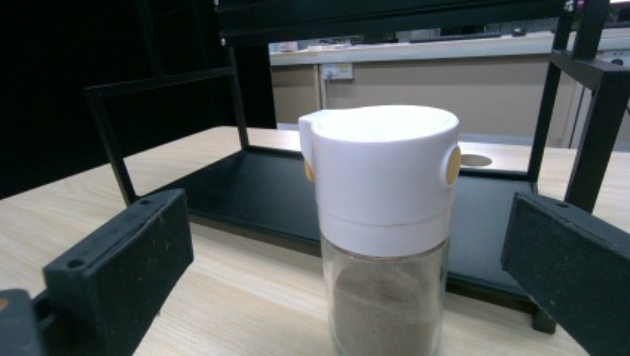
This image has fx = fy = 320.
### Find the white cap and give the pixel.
379,223

